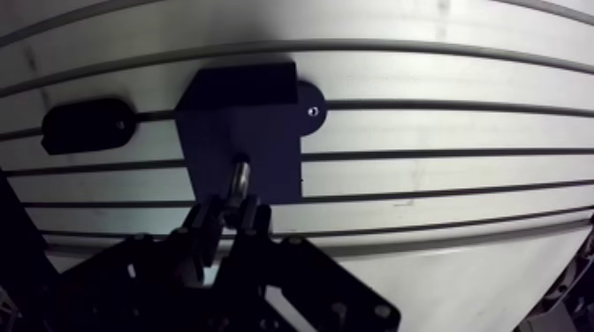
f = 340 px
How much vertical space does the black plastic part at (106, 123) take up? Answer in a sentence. As it sits, the black plastic part at (106, 123) is 19 mm tall.
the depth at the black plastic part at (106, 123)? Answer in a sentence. The distance between the lens and the black plastic part at (106, 123) is 255 mm.
